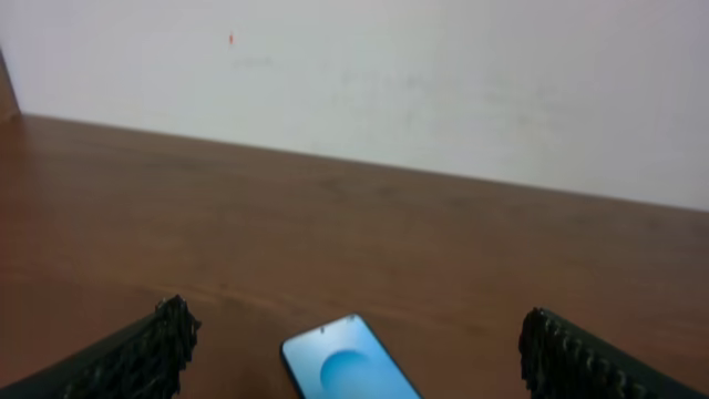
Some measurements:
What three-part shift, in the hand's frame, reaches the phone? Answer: 12mm left / 156mm down / 115mm forward.
